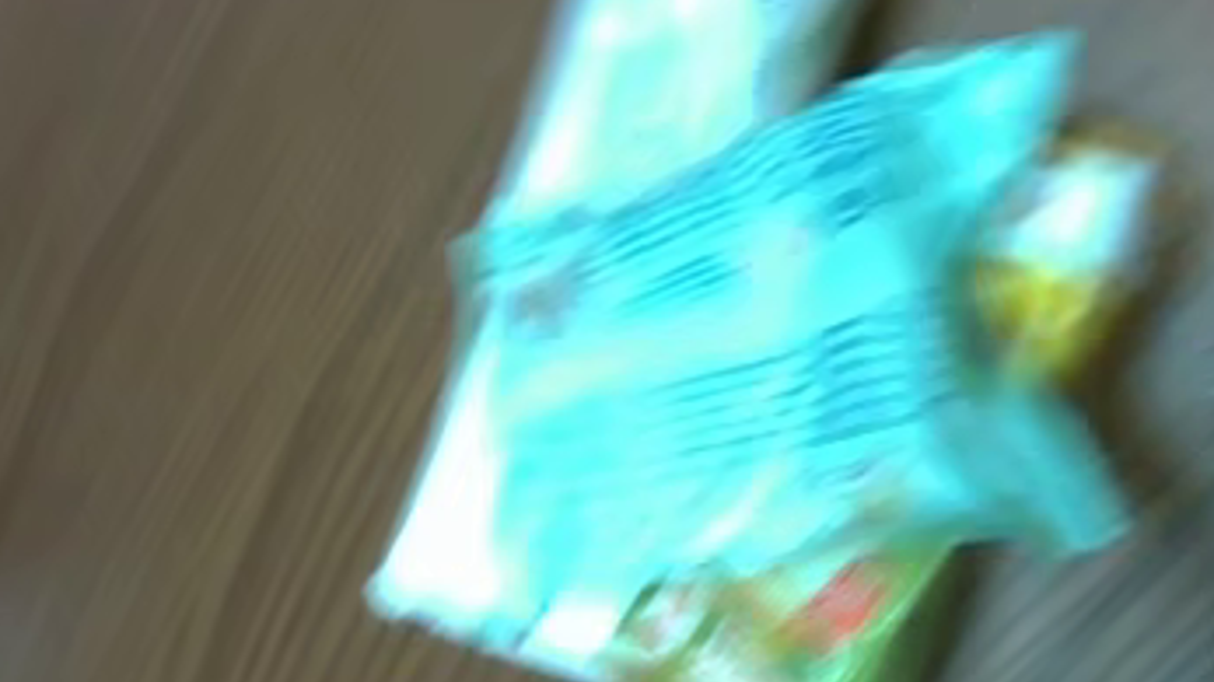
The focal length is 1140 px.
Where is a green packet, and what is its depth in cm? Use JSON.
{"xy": [778, 659], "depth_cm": 21.2}
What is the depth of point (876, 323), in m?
0.175
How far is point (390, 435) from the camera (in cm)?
31.3
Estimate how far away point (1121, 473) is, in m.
0.228
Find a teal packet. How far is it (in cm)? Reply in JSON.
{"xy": [764, 414], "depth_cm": 19.2}
